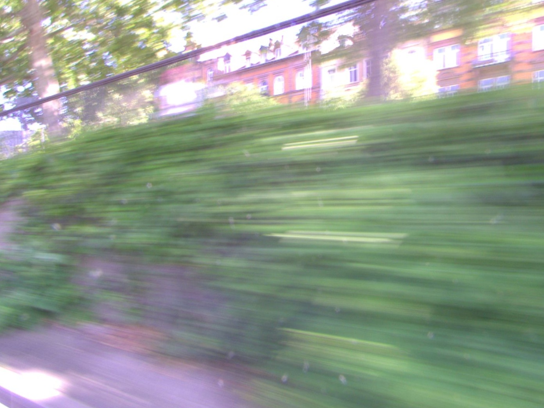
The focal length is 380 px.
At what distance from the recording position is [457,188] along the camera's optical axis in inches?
80.1

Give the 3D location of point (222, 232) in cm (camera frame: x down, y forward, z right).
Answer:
(22, 318, -41)

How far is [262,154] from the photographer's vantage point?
279cm

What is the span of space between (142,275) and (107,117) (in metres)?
2.29

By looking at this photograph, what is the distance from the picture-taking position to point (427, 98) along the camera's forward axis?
239cm

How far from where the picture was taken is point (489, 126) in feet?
6.50

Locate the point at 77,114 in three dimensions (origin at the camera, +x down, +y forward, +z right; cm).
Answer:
(-115, 530, -261)

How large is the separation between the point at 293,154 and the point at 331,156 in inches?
10.3

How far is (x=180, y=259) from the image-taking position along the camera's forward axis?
3500 millimetres

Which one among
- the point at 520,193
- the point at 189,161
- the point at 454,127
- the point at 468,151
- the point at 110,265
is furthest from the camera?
the point at 110,265

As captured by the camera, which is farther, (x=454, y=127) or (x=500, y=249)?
(x=454, y=127)

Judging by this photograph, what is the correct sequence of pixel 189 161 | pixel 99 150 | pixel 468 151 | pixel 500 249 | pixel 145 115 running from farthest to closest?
pixel 145 115, pixel 99 150, pixel 189 161, pixel 468 151, pixel 500 249

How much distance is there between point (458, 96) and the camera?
2619mm

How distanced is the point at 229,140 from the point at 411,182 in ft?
5.09

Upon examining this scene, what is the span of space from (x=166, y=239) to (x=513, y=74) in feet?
9.48

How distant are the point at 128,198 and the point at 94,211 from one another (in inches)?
32.5

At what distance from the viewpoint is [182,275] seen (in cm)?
357

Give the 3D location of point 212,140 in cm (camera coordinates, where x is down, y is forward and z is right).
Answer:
(-52, 331, -50)

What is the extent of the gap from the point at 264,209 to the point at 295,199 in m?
0.23

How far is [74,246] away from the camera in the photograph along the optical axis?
4.93m

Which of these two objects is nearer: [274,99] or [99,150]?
[274,99]

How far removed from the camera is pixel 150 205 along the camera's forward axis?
136 inches

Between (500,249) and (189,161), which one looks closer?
(500,249)
